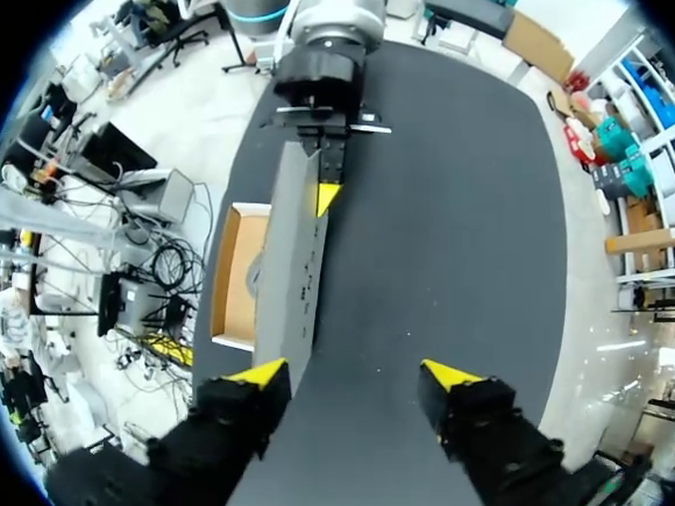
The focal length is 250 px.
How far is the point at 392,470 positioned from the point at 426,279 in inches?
13.49

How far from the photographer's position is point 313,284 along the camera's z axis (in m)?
0.279

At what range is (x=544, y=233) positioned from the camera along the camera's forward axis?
0.362m

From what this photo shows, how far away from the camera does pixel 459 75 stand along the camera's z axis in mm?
440

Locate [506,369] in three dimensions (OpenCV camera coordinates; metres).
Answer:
(0.297, 0.201, 0.317)

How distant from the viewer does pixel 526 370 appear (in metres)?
0.314

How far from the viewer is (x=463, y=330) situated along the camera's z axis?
13.08 inches

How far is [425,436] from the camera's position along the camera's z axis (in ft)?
0.983

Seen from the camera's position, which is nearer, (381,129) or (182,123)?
(381,129)

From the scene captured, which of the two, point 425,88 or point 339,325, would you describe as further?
point 425,88

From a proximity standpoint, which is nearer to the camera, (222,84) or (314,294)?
(314,294)

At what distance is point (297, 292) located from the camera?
21.7 cm

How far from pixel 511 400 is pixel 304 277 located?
0.200m

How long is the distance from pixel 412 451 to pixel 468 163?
52.7cm

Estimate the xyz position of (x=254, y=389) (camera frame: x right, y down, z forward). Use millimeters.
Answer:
(-32, 49, 76)

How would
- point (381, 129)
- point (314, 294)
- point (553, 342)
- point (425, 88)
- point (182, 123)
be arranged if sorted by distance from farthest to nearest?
point (182, 123) > point (425, 88) > point (553, 342) > point (314, 294) > point (381, 129)

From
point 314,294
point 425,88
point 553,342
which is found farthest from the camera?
point 425,88

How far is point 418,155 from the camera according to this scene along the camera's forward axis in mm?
387

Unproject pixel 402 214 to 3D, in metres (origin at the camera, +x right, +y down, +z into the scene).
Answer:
(0.099, -0.060, 0.367)

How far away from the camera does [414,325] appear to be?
1.102 feet

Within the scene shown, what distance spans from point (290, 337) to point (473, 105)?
0.582 meters

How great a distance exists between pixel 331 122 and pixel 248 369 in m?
0.346

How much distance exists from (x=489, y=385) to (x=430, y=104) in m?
0.517
